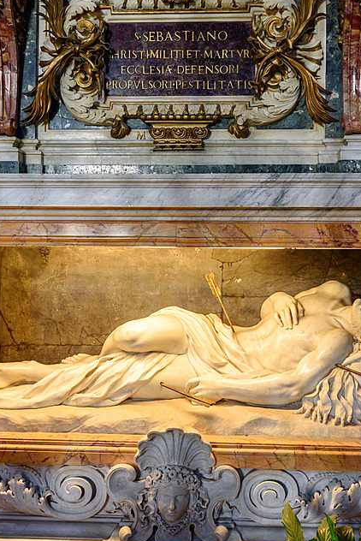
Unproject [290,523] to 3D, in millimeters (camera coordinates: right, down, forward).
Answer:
(477, 1092, 2578)

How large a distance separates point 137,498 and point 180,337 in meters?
0.89

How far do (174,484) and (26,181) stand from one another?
1.73m

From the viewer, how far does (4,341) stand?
4036 millimetres

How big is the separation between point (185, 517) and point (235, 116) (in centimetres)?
222

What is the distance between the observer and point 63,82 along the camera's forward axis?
141 inches

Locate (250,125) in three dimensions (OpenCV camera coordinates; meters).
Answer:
(0.41, -0.86, 3.46)

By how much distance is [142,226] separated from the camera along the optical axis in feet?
10.3

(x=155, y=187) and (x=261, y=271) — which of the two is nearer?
(x=155, y=187)

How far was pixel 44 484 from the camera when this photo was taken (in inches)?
126

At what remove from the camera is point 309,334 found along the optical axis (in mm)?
3319

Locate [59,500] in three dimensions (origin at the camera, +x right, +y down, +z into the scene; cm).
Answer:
(-63, 120, 317)

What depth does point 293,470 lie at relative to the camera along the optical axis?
10.1 ft

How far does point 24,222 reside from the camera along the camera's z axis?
10.6 feet

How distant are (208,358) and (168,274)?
2.36 ft

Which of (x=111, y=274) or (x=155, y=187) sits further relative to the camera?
(x=111, y=274)

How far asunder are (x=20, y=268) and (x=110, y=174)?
48.0 inches

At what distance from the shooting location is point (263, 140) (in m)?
3.43

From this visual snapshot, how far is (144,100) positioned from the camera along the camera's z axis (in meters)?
3.53

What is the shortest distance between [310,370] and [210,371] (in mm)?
573
